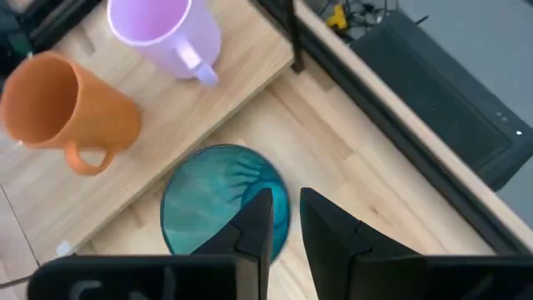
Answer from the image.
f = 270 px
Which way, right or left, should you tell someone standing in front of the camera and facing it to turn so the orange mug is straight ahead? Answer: right
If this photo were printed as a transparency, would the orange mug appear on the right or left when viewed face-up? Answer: left
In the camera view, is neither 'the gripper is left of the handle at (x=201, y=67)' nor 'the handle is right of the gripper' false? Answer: no
